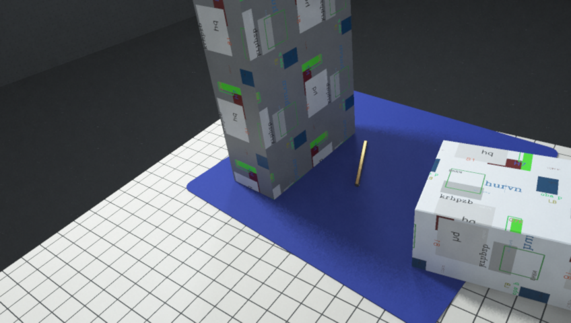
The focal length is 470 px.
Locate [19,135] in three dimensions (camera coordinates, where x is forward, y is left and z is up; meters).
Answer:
(2.427, 1.387, 0.135)

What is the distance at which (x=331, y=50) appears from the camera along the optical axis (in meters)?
0.478

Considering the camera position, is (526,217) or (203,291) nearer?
(526,217)

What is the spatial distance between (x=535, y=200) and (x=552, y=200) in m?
0.012

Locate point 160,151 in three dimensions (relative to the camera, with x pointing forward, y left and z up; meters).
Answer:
(2.141, 0.574, 0.048)

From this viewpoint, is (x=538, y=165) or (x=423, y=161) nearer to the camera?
(x=538, y=165)

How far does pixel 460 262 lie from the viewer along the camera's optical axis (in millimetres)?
365

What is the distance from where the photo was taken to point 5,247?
1724 millimetres

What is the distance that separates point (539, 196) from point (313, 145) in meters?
0.229

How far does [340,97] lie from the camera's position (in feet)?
1.703

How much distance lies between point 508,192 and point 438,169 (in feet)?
0.185

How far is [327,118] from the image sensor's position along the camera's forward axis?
1.680ft

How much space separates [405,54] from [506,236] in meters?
2.487

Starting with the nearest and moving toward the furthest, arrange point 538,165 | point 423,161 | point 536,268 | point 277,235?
point 536,268 → point 538,165 → point 277,235 → point 423,161

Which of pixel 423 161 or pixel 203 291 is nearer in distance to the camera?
pixel 203 291

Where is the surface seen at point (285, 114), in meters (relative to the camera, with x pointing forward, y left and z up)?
(0.453, 0.000, 0.046)

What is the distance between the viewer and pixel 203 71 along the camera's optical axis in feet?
9.226

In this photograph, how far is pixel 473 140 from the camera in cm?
52.9

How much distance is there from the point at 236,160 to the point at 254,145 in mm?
46

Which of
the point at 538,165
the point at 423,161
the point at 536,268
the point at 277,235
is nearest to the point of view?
the point at 536,268

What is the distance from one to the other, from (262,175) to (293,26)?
15.0 cm

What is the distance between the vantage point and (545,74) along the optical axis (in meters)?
2.295

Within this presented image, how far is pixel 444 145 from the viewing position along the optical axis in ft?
1.368
